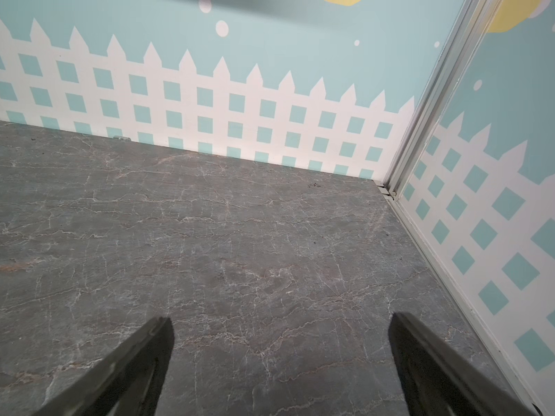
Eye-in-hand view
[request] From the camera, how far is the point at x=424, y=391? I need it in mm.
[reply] 80 millimetres
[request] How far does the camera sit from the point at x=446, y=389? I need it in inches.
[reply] 2.7 inches
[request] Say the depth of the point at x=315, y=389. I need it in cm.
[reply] 18.8 centimetres
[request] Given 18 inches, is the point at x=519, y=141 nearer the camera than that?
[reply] yes
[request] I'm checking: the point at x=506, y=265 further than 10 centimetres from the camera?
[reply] yes
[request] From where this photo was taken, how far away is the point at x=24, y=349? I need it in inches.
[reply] 7.0 inches
